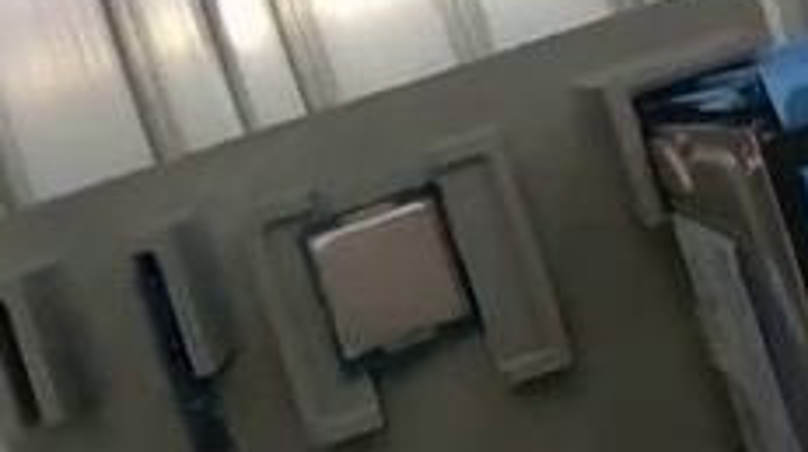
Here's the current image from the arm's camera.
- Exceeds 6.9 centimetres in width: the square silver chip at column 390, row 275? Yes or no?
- No.
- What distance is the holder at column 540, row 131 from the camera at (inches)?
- 13.3 inches.
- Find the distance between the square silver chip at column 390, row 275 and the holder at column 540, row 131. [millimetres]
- 50 millimetres.
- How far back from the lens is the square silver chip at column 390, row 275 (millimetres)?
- 328 millimetres.
